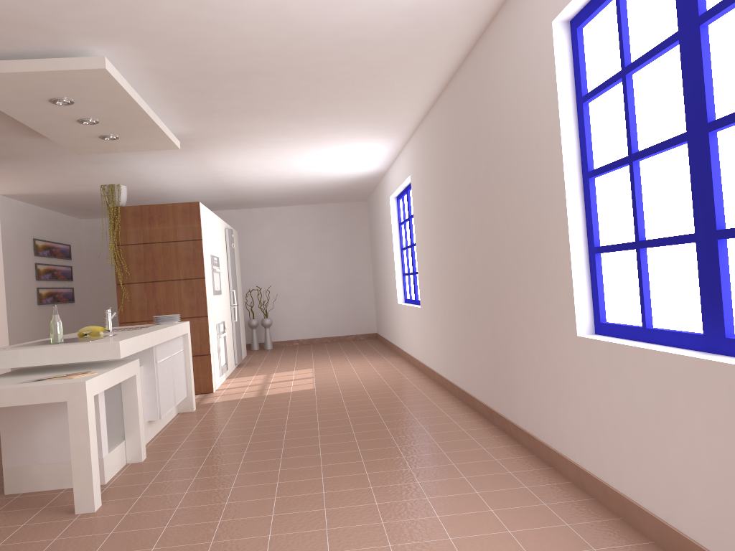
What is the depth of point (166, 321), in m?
5.555
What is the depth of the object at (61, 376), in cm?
335.2
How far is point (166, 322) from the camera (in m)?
5.555
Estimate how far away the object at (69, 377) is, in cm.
338.3
